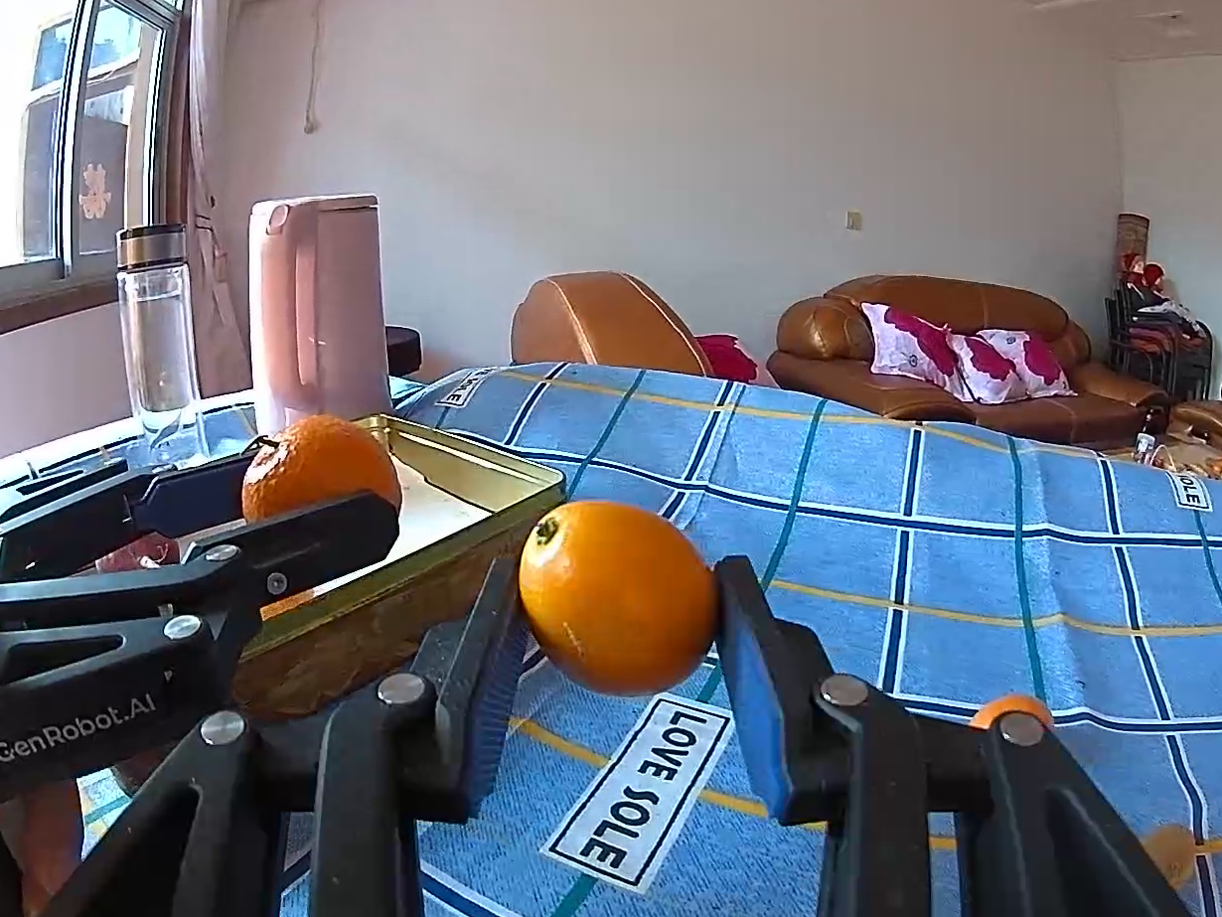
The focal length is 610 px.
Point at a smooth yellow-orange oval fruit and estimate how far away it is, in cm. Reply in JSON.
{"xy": [617, 593], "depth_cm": 9.6}
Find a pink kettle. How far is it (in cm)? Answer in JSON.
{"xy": [319, 352], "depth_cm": 46.9}
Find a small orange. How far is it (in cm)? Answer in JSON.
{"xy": [324, 459], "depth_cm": 14.2}
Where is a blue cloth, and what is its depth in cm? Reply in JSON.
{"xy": [976, 518], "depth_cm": 34.3}
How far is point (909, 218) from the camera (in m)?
2.772
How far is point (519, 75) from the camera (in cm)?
226.5
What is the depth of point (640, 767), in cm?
20.1
